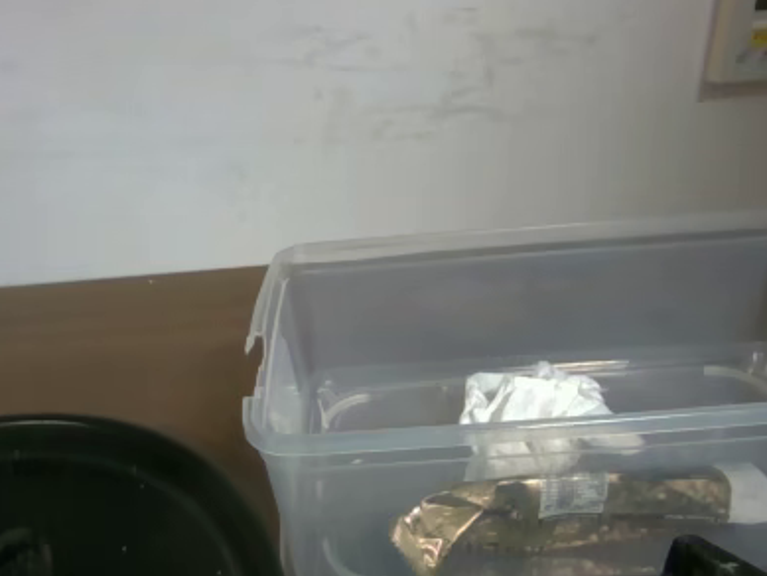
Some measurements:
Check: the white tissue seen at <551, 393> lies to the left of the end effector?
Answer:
nope
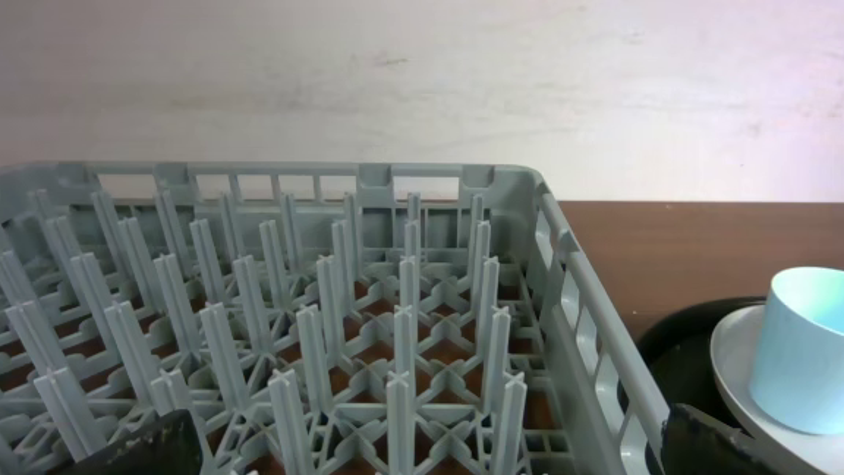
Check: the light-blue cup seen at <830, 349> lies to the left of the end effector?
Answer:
nope
